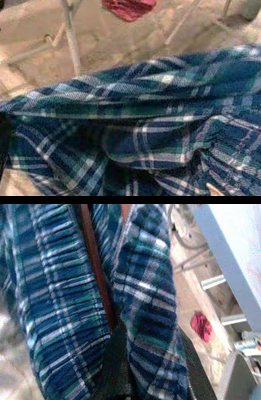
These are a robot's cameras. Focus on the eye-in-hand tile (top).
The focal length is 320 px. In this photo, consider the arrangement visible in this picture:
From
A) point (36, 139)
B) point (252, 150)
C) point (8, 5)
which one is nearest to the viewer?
point (252, 150)

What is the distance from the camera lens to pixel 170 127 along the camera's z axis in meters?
0.10

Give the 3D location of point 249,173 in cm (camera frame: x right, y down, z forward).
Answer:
(2.8, 1.8, 7.9)

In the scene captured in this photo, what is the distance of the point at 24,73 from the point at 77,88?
3.682ft

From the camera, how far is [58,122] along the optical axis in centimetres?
10.6

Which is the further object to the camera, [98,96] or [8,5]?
[8,5]

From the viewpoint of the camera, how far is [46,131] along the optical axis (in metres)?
0.10

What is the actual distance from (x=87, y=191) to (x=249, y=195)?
0.204 feet

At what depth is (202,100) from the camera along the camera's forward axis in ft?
0.34

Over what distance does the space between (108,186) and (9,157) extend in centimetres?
4.1

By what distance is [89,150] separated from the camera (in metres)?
0.12

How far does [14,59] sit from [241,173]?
3.887ft

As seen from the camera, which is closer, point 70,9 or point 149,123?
point 149,123

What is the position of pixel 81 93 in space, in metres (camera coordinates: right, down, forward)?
(-0.015, -0.001, 0.098)

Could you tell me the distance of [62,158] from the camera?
0.11 m

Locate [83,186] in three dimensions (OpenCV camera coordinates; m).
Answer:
(-0.018, 0.033, 0.117)

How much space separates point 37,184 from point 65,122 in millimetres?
25

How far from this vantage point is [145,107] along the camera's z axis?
104 millimetres

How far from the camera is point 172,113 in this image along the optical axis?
0.10 metres

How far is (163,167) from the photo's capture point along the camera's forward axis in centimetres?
11.0

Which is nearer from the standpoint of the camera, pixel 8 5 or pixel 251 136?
pixel 251 136

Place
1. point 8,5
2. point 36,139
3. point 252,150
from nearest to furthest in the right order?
point 252,150, point 36,139, point 8,5

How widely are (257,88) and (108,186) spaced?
64 mm
